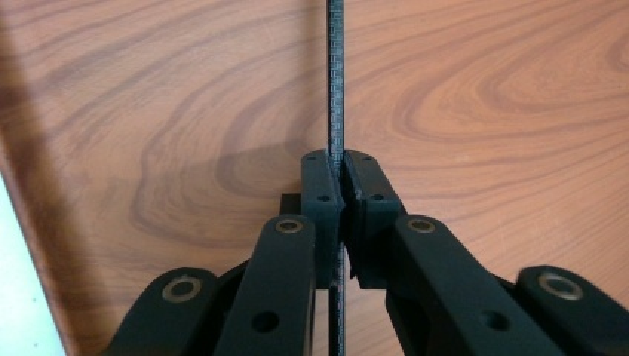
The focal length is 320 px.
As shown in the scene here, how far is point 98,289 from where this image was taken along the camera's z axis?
9.9 centimetres

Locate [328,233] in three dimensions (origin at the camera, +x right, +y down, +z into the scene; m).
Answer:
(0.003, 0.013, 0.077)

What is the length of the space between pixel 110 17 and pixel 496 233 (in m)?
0.172

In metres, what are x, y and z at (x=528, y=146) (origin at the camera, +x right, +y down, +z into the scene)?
(0.103, -0.015, 0.154)

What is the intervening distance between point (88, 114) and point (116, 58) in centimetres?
2.0

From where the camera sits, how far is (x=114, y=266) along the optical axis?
0.100 meters

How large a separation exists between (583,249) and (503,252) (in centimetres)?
5.3

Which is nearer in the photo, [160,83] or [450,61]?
[160,83]

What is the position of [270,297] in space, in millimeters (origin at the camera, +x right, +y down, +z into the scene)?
(-7, 20, 53)

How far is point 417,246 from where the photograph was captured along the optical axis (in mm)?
66

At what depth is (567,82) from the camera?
6.41 inches

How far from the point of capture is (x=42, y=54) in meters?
0.096

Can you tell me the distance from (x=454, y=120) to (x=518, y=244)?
66 mm

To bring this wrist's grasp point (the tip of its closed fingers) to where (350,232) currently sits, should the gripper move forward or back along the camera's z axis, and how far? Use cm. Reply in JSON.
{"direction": "back", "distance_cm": 2.9}

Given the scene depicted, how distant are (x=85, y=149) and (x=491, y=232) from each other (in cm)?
16.1

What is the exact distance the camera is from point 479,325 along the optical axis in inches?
1.86

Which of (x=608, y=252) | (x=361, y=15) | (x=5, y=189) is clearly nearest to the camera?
(x=5, y=189)

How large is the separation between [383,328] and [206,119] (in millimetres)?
104

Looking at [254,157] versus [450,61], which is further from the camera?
[450,61]

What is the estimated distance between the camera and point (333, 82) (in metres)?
0.097

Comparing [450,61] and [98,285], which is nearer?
[98,285]

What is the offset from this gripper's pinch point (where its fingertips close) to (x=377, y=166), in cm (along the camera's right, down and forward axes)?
(0.8, -1.1, -2.1)

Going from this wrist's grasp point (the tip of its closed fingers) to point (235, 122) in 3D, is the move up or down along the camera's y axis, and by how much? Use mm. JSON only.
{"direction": "up", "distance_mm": 27}

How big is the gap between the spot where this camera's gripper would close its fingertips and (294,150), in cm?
2.5

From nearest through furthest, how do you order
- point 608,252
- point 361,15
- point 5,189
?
point 5,189 → point 361,15 → point 608,252

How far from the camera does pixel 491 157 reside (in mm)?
146

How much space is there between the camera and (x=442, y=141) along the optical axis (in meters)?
0.138
